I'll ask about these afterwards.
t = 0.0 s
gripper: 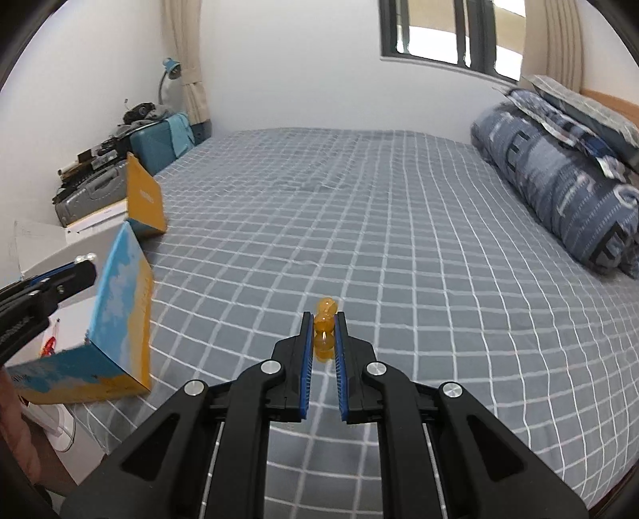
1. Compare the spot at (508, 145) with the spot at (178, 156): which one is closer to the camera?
The spot at (508, 145)
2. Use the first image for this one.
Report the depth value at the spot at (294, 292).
0.34 metres
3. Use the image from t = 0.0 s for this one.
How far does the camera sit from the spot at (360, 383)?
0.07 metres
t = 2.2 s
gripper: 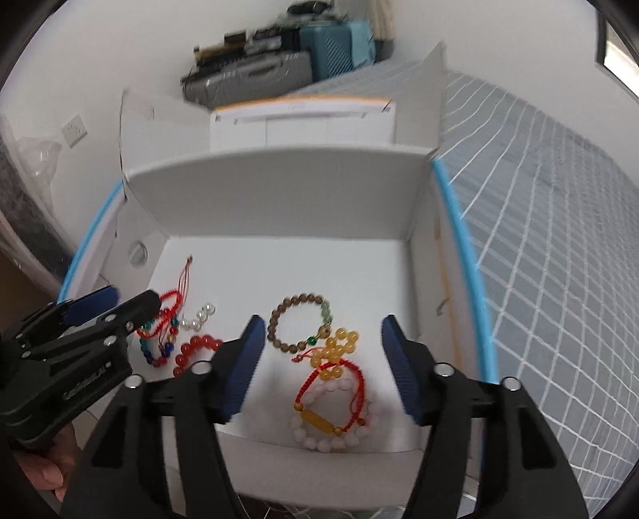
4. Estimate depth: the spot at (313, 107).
0.37 metres
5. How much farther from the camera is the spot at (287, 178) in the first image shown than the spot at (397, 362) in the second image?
0.64 metres
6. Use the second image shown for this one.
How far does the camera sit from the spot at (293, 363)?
0.21 metres
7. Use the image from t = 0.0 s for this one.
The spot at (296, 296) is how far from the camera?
0.34 metres
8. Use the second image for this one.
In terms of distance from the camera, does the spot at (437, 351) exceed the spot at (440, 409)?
Yes
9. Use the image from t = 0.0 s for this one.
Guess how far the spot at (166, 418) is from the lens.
0.05 metres
